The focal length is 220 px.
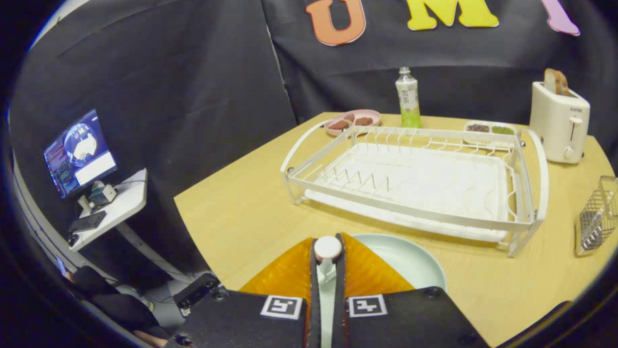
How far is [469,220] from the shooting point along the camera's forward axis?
0.660 feet

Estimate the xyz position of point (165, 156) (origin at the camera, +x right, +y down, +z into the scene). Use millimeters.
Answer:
(-609, -63, 759)

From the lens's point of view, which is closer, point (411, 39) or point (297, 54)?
point (411, 39)

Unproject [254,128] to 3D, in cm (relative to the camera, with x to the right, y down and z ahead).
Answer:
(-27.0, -25.1, 101.1)

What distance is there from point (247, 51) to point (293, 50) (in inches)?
9.54

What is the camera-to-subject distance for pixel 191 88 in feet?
2.452

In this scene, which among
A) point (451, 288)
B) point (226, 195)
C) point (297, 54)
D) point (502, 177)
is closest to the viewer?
point (451, 288)

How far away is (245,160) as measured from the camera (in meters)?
0.697

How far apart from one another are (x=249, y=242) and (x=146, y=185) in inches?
27.09

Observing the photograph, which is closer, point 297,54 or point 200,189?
point 200,189

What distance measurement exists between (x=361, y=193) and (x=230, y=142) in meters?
0.755

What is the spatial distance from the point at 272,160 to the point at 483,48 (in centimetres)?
83.7

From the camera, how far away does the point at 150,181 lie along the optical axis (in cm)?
72.9

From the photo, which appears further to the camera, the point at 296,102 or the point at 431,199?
the point at 296,102

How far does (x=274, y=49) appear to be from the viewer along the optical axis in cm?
97.8

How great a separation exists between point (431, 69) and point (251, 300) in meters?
0.854

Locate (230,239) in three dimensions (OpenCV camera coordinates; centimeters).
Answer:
(-14.9, 14.3, 37.1)

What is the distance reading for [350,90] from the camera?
2.893 ft

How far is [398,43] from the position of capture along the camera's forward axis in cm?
61.6

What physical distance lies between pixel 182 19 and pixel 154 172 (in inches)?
30.64

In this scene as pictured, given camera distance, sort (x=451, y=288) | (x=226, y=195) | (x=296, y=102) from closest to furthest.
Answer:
(x=451, y=288), (x=226, y=195), (x=296, y=102)

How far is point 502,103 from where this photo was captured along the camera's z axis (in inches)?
18.47

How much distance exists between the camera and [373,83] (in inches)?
31.15
